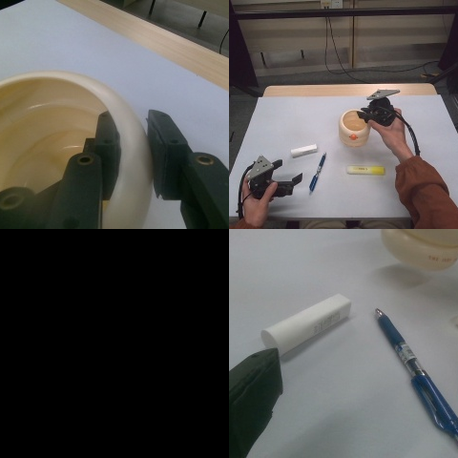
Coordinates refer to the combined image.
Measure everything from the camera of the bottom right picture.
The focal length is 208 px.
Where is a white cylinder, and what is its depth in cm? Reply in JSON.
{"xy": [306, 322], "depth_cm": 17.7}
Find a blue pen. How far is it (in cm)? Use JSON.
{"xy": [417, 372], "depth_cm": 17.0}
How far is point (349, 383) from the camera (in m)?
0.163
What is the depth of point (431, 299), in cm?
27.0
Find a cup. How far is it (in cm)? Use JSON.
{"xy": [425, 247], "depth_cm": 22.0}
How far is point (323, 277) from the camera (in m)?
0.271
